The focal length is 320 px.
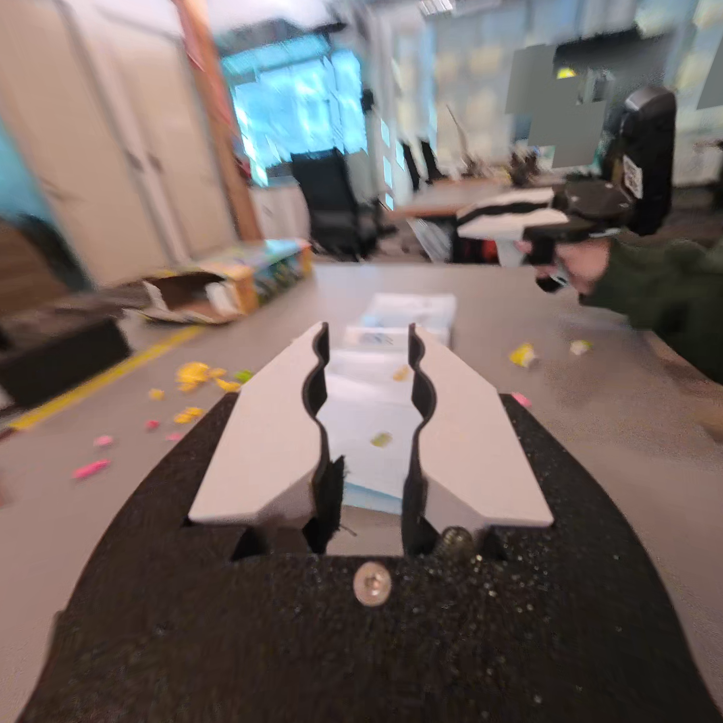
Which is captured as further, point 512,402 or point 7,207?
point 7,207

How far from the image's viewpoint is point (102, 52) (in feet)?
10.681

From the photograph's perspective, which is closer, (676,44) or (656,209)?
(656,209)

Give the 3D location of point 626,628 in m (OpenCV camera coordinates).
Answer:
(0.039, 0.040, 0.048)

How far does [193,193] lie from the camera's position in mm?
4370

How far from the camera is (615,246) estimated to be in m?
0.320

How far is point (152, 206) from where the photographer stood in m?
3.855

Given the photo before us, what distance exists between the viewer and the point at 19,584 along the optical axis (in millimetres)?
199

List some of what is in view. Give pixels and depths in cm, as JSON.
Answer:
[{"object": "grey table", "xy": [568, 411], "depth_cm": 26.8}, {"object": "open instruction booklet", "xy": [371, 424], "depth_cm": 27.3}]

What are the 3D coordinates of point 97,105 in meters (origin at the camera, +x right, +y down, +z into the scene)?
(-2.660, -2.586, 3.314)

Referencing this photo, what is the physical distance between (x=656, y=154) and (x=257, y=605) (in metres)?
0.406

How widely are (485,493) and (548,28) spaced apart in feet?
24.797

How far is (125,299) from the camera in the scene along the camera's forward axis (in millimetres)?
3147

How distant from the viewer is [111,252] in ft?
11.782

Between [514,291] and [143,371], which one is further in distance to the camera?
[514,291]

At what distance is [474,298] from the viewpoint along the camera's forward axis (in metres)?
0.497

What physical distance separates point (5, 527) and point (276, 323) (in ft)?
1.108

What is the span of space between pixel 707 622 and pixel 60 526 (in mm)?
374
